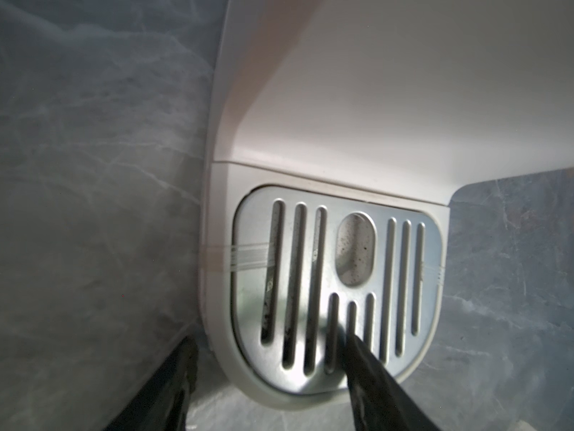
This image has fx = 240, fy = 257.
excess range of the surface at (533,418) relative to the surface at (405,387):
7.0 centimetres
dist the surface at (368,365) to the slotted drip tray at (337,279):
2.8 centimetres
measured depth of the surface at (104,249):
8.4 centimetres
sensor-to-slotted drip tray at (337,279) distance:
9.6 centimetres
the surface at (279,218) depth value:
8.7 centimetres
